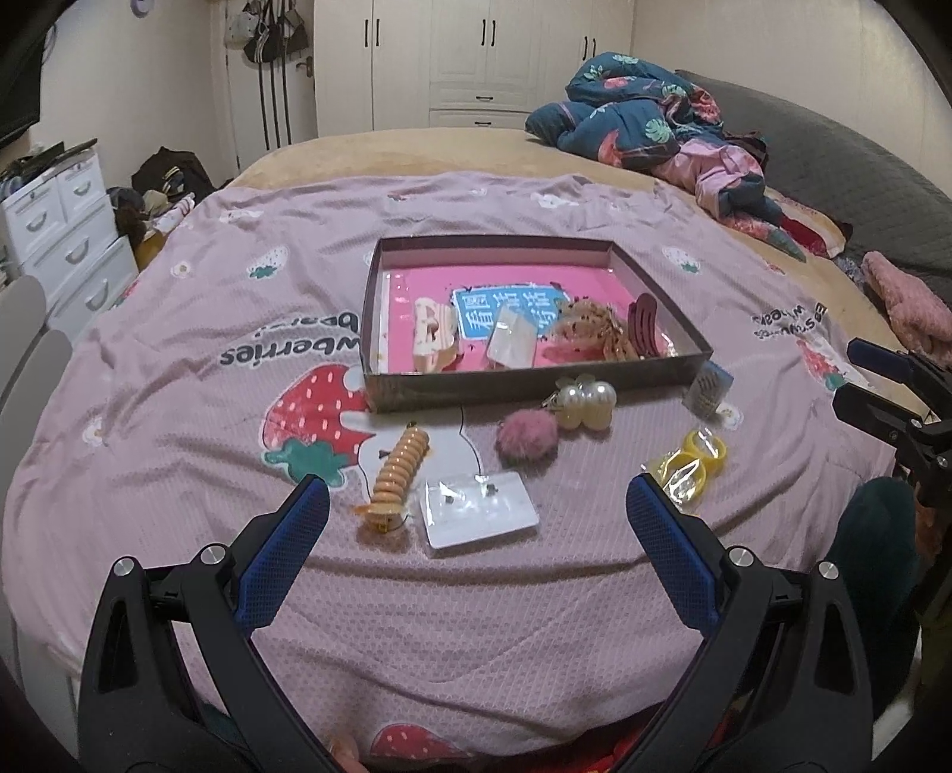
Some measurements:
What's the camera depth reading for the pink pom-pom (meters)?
0.222

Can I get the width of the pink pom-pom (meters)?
0.039

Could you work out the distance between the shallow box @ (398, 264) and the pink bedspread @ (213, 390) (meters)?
0.250

